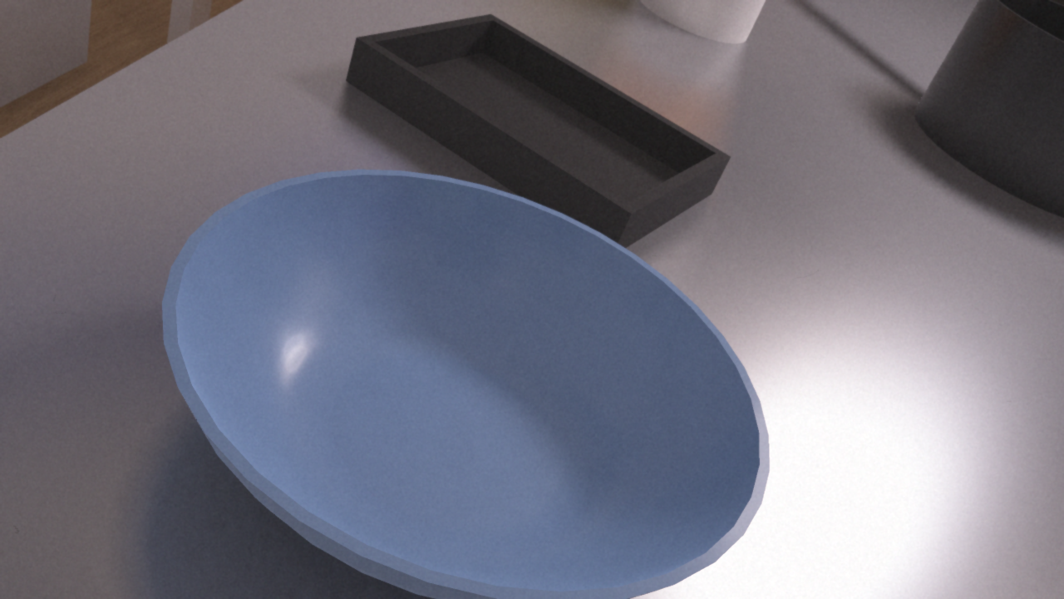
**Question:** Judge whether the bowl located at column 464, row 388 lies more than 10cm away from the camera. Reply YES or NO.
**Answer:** YES

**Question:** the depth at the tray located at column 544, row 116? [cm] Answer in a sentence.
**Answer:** It's about 47.0cm away.

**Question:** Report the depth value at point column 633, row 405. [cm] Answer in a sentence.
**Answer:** I'd estimate 29.4cm.

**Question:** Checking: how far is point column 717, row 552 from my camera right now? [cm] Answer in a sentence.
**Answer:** It's 21.8cm away.

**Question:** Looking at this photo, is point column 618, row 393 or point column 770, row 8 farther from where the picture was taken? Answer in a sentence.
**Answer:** It would be point column 770, row 8.

